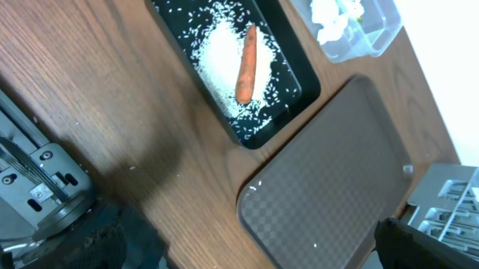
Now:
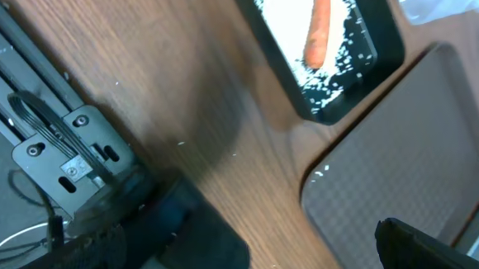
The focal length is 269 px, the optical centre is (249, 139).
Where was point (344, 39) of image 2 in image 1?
[272, 77]
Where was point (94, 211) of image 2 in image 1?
[50, 221]
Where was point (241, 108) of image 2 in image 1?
[183, 138]
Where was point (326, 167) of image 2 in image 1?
[259, 183]
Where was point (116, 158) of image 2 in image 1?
[75, 183]
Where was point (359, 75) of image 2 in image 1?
[286, 106]
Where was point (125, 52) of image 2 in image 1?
[84, 98]
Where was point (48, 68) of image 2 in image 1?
[20, 116]
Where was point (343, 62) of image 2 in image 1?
[271, 96]
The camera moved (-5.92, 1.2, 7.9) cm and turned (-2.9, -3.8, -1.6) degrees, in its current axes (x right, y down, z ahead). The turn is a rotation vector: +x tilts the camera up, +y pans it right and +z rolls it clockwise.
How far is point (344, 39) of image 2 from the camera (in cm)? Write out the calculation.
Same point in image 1: (272, 77)
Lens distortion: small
With the camera's turn undone = (272, 77) rotated by (2.9, 3.8, 1.6) degrees = (292, 63)
Shift in x = 292 - 344 = -52 px
Pixels from centre = 292 - 249 = 43 px
Depth = (focal length * move right - pixels from centre * move ahead) / shift = (269 * (-5.92) - 43 * 7.9) / (-52) = (-1592.48 - 339.7) / (-52) = -1932.18 / (-52) = 37.2 cm
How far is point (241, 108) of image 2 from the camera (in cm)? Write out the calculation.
Same point in image 1: (183, 138)
Lens distortion: small
With the camera's turn undone = (183, 138) rotated by (2.9, 3.8, 1.6) degrees = (202, 123)
Shift in x = 202 - 241 = -39 px
Pixels from centre = 202 - 249 = -47 px
Depth = (focal length * move right - pixels from centre * move ahead) / shift = (269 * (-5.92) - (-47) * 7.9) / (-39) = (-1592.48 - (-371.3)) / (-39) = -1221.18 / (-39) = 31.3 cm
